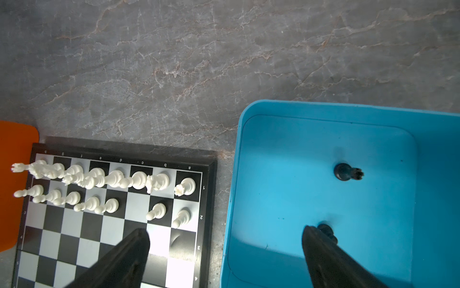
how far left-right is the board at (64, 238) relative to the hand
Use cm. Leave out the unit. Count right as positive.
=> -21.1
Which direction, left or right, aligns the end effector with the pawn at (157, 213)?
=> left
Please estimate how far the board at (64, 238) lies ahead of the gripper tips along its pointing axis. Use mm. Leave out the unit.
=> 78
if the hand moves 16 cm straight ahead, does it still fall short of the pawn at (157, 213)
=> No.
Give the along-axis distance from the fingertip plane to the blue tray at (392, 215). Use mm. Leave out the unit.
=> 53
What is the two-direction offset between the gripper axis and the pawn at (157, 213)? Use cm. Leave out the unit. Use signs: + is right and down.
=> [-7.5, 6.2]
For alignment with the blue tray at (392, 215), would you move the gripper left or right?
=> right
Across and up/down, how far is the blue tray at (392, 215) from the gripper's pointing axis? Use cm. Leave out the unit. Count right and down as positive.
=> [17.4, 5.0]
